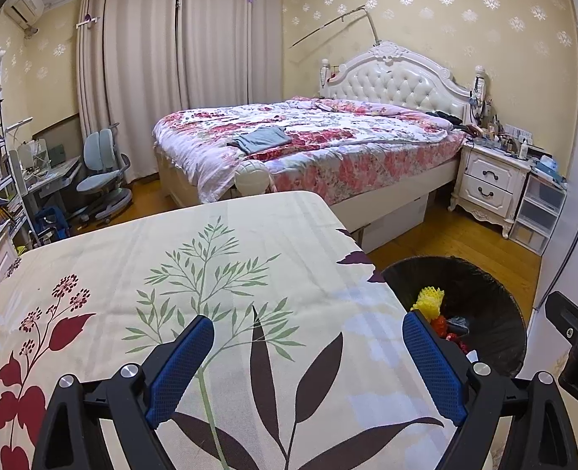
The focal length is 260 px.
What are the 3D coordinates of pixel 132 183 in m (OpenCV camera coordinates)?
(-1.773, -0.596, 2.502)

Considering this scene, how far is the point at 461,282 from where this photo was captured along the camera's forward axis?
0.392 metres

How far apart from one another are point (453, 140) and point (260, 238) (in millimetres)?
1588

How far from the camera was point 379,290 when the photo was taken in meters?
0.268

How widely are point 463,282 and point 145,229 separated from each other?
57.9 centimetres

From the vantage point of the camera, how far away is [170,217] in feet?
1.402

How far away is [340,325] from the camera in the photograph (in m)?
0.230

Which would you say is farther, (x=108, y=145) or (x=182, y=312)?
(x=108, y=145)

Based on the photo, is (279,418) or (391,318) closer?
(279,418)

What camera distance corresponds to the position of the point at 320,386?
178 mm

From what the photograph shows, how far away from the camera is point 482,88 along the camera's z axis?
53.18 inches

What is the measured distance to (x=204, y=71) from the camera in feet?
7.823

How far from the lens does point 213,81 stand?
249.7cm

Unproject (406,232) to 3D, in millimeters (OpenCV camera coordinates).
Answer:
(720, -22, 1480)

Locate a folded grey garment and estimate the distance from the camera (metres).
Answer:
(259, 138), 0.803 metres

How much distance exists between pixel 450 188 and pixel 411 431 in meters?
2.061

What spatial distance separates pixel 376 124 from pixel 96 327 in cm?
140.4

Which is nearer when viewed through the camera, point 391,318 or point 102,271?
point 391,318
